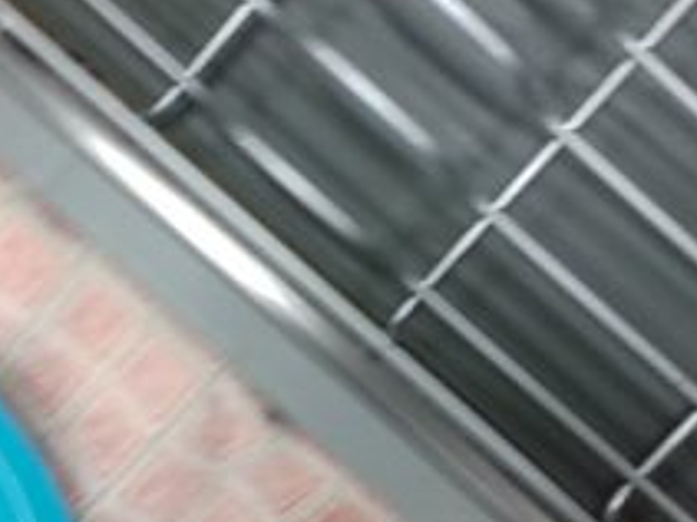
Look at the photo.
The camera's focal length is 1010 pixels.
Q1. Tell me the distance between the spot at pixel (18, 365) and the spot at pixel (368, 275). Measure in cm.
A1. 11.0 cm

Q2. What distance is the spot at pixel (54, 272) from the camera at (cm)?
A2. 24.5 cm

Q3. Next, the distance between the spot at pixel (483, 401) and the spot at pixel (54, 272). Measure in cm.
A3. 13.7 cm

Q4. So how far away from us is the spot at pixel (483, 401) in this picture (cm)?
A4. 31.1 cm

